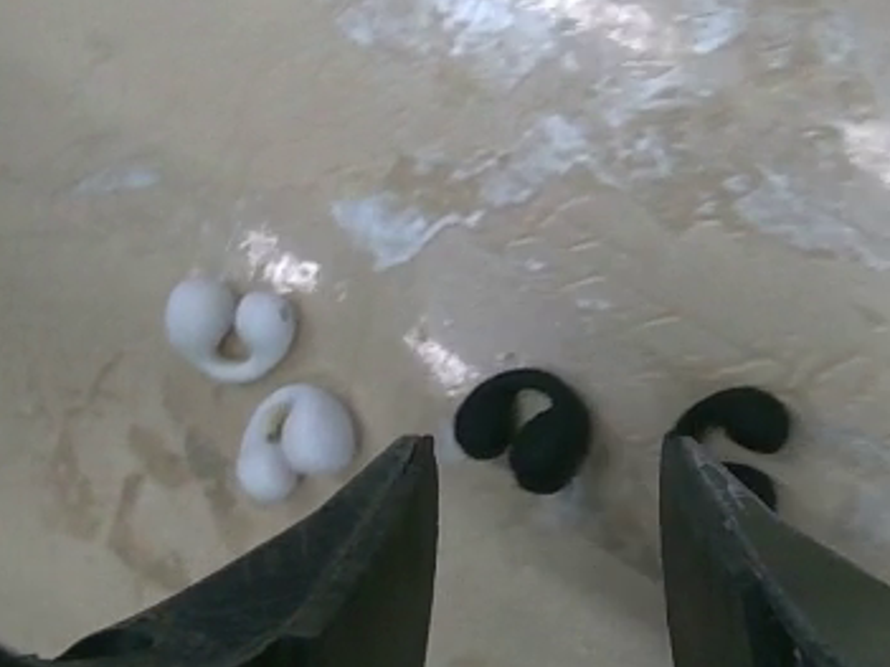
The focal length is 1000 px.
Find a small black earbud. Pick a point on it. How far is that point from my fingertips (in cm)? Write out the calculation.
Where the fingertips would meet: at (545, 458), depth ≈ 14.9 cm
Small black earbud: at (543, 450), depth ≈ 19.1 cm
Ahead = object depth - fingertip depth = 19.1 - 14.9 = 4.2 cm
Right of the fingertips ≈ -0.1 cm
Down from the fingertips ≈ 0.4 cm
Distance = sqrt(ahead^2 + right^2 + down^2) = sqrt(4.2^2 + (-0.1)^2 + 0.4^2) = 4.2 cm
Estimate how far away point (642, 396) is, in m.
0.20
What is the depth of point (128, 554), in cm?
23.3
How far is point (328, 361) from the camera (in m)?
0.22
